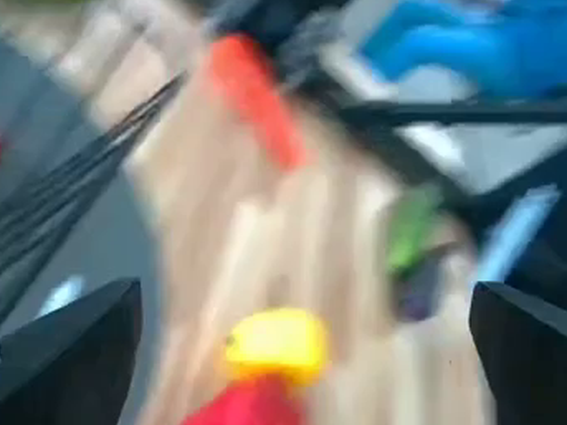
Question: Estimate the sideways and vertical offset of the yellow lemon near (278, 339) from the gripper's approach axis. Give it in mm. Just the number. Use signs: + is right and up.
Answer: -5, -131

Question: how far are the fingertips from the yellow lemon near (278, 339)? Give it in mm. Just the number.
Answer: 230

